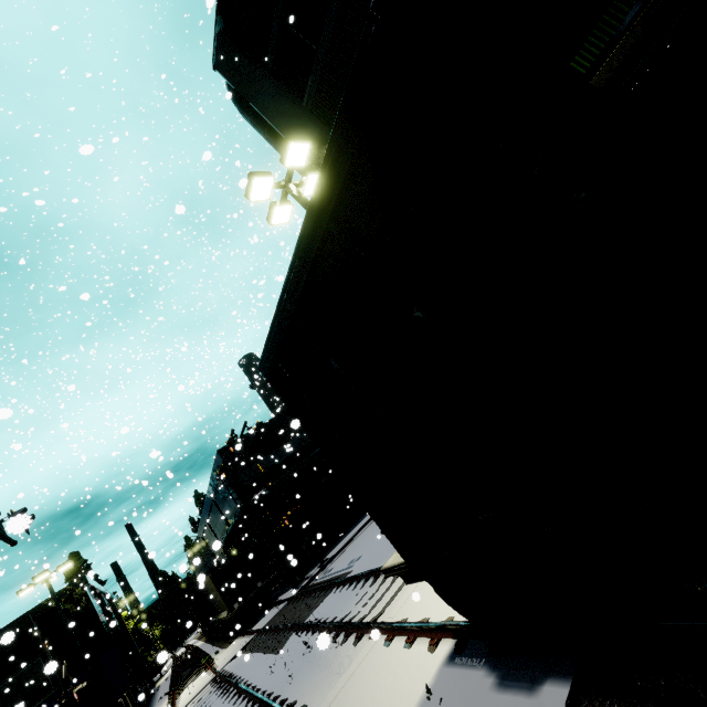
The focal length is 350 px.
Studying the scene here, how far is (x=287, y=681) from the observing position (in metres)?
9.41

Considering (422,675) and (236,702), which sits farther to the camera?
(236,702)

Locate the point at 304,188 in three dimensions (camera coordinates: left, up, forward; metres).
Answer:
(1.41, 4.74, 10.14)

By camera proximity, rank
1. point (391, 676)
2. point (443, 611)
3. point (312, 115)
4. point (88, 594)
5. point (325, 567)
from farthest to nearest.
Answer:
point (88, 594) > point (325, 567) > point (312, 115) > point (443, 611) > point (391, 676)

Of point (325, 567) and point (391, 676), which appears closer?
point (391, 676)

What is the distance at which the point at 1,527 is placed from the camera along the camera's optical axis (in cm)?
1074

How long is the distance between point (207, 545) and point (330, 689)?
4868 cm

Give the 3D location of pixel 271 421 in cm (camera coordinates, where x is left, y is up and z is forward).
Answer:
(700, -578, 3006)

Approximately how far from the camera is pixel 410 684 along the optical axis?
16.9ft

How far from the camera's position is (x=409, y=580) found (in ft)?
16.8

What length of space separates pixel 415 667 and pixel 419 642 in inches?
22.6

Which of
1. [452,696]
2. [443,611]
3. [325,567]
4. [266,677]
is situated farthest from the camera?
[325,567]

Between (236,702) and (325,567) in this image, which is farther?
(325,567)

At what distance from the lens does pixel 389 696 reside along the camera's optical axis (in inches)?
208

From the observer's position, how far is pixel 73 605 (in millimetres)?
27172

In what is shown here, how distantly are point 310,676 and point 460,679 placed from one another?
6.10 meters

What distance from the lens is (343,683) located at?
21.8ft

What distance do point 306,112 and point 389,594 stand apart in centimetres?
1284

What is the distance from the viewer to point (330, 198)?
3.17 metres

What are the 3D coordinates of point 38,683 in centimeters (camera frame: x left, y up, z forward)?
(2183, -2282, 2447)

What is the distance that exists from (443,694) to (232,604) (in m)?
22.5

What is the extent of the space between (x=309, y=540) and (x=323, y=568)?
194 cm

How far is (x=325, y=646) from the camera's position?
161 inches
